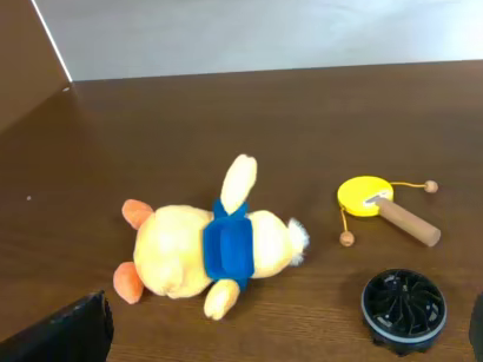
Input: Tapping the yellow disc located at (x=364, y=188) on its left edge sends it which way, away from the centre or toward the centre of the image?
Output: away from the centre
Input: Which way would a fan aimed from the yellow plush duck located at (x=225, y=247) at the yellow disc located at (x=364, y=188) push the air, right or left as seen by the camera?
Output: right
